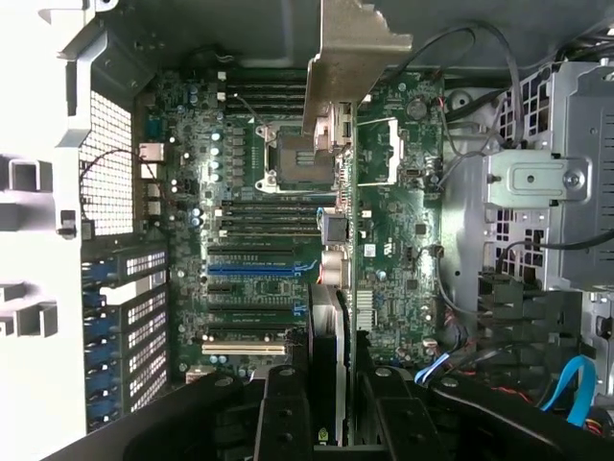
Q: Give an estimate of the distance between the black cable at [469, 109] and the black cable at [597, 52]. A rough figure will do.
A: Taking depth into account, the black cable at [469, 109] and the black cable at [597, 52] are 4 in apart.
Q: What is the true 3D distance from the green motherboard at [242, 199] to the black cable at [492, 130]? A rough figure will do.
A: The straight-line distance between the green motherboard at [242, 199] and the black cable at [492, 130] is 10 in.
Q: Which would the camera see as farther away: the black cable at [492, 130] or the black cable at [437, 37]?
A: Between the black cable at [437, 37] and the black cable at [492, 130], the one that lies farther from the camera is the black cable at [492, 130].
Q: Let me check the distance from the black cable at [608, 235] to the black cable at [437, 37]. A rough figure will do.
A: Between the black cable at [608, 235] and the black cable at [437, 37], the distance is 9 in.
